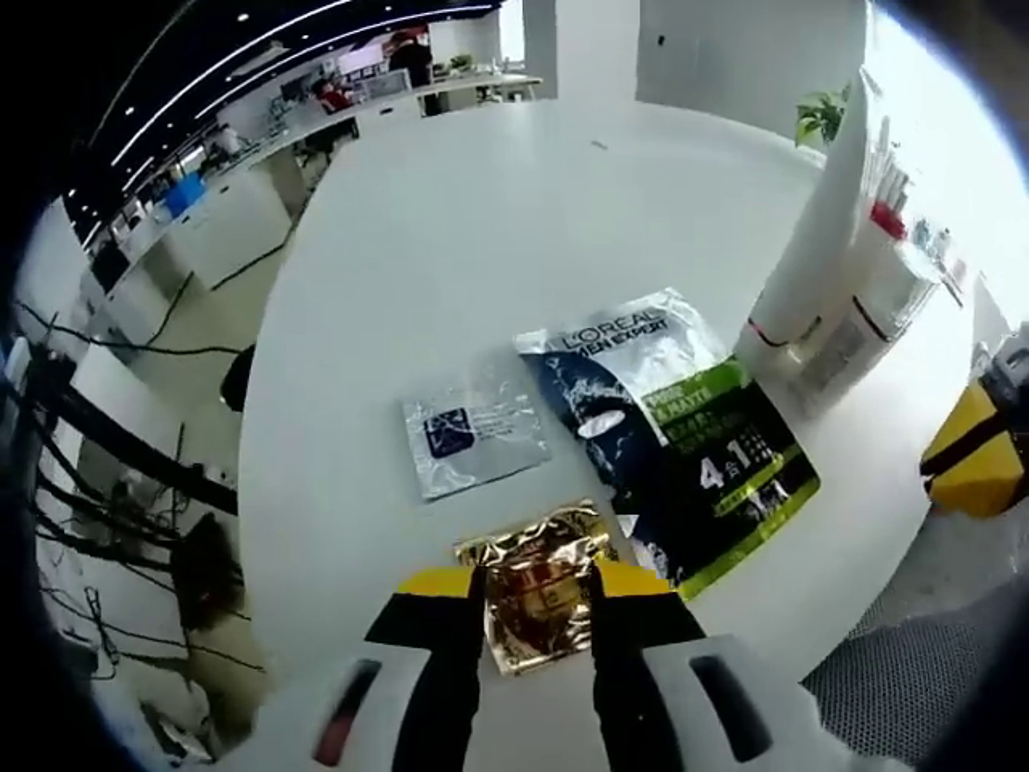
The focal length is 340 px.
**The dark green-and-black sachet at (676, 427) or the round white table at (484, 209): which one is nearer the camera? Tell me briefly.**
Going with the dark green-and-black sachet.

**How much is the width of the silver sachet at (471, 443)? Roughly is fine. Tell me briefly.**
0.06 m, roughly.

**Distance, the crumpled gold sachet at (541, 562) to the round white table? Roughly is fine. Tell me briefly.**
roughly 0.30 m

